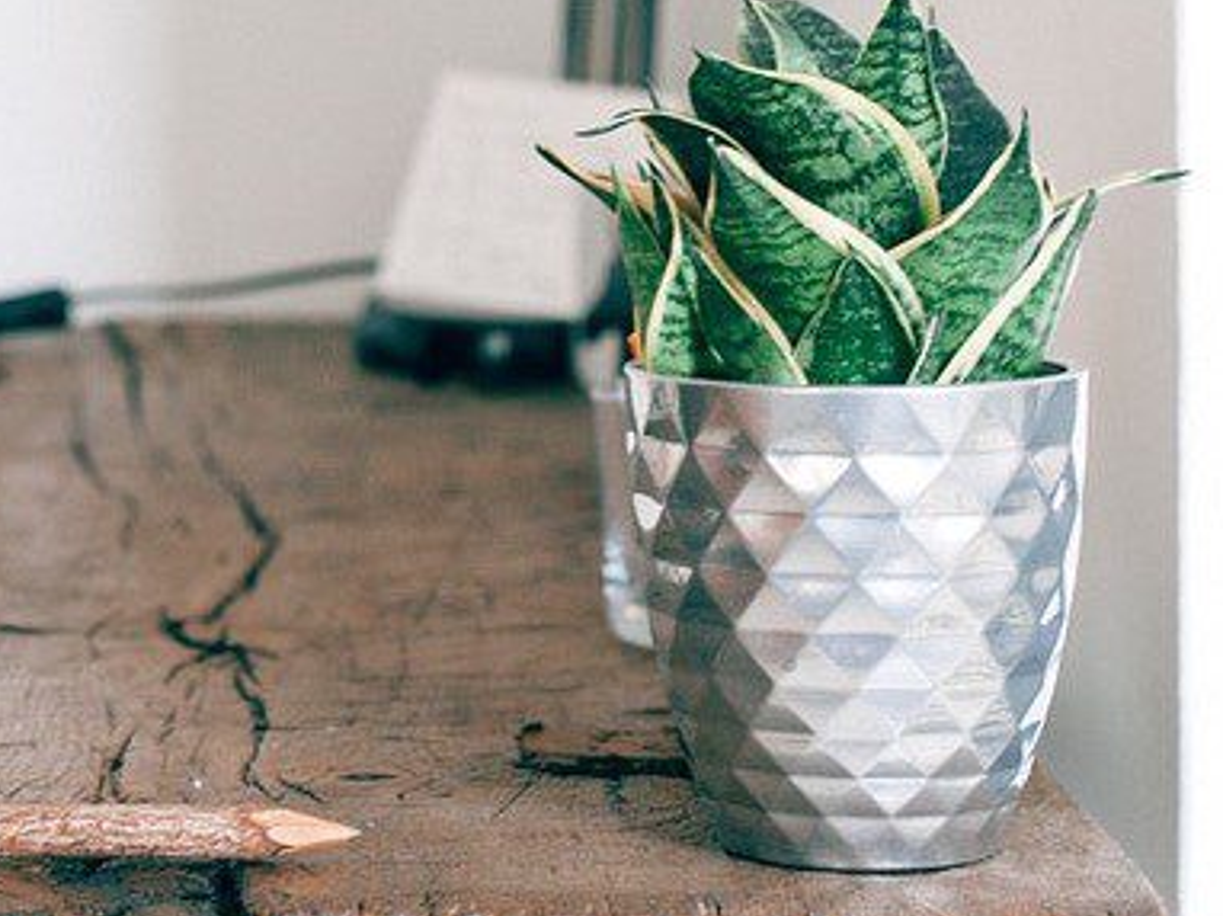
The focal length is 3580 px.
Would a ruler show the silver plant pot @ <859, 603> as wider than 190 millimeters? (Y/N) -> N.
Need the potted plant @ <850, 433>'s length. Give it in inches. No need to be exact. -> My estimate is 8 inches.
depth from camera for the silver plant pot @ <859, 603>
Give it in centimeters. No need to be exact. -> The camera is 85 centimeters from the silver plant pot @ <859, 603>.
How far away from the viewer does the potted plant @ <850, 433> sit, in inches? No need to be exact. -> 33 inches.
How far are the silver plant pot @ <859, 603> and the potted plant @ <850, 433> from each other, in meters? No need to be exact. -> Around 0.04 meters.
